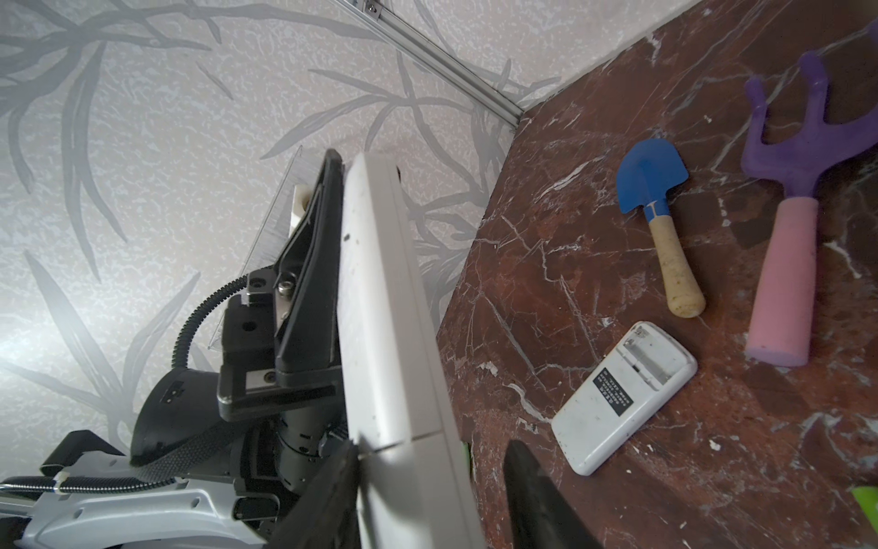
lateral offset of the blue shovel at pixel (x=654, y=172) from the gripper fingers, in centimetres? Round it. Use a full sentence.
The left-right offset of the blue shovel with respect to the end effector is 24cm right.
lateral offset of the small white remote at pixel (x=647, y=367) from the gripper fingers, in centimetres? Round it. Use a full sentence.
The left-right offset of the small white remote with respect to the end effector is 18cm right.
Robot, how far forward along the gripper's pointing direction is the small white remote from your fingertips, in centimetres? Round it. Use a full sentence.
Along the tool axis, the small white remote sits beyond the tool tip by 13cm.
